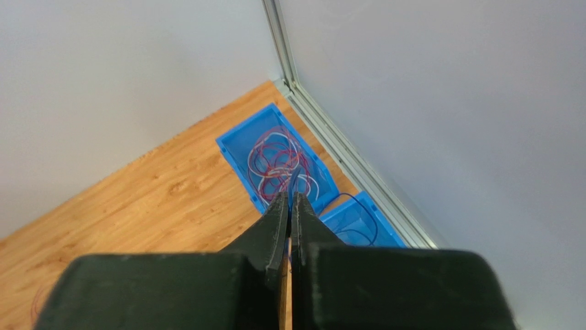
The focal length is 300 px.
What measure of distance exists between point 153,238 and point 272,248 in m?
0.70

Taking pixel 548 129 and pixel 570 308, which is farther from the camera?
pixel 570 308

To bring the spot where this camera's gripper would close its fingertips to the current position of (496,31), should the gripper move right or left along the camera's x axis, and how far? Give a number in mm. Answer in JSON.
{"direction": "right", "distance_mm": 171}

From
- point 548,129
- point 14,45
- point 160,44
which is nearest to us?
point 548,129

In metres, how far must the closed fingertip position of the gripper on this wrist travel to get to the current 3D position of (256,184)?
0.55

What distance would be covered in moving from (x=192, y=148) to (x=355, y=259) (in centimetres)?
79.5

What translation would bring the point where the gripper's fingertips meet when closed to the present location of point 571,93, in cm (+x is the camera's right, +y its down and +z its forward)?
(20.8, -6.9, 6.6)

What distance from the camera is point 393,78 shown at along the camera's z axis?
1.349 feet

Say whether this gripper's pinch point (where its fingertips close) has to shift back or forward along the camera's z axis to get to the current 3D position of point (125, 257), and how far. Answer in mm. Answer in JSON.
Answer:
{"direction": "back", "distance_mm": 116}

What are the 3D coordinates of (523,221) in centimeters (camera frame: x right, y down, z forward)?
(26.9, 6.6, 33.6)

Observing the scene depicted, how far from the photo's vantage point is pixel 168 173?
761 millimetres

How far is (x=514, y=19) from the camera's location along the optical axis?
221 mm

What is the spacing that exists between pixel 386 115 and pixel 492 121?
0.661 feet

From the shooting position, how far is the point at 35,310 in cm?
66.0

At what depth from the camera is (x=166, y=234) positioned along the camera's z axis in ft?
2.24

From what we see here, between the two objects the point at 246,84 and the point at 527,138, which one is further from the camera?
the point at 246,84

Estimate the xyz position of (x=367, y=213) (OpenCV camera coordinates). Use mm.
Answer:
(144, 92, 544)

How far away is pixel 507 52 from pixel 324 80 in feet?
1.44

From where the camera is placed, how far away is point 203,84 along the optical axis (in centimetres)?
73.7

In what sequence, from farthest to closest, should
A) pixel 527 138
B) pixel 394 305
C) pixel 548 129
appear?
pixel 527 138
pixel 548 129
pixel 394 305

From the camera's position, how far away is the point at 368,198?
51.7cm

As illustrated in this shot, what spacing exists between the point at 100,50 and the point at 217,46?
23.4cm

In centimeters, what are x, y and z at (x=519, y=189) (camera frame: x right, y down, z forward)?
(24.7, 2.8, 31.3)

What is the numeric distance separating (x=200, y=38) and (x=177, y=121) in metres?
0.23

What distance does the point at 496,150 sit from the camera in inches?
12.30

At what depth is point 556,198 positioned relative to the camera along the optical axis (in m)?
0.28

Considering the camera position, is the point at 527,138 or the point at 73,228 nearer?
the point at 527,138
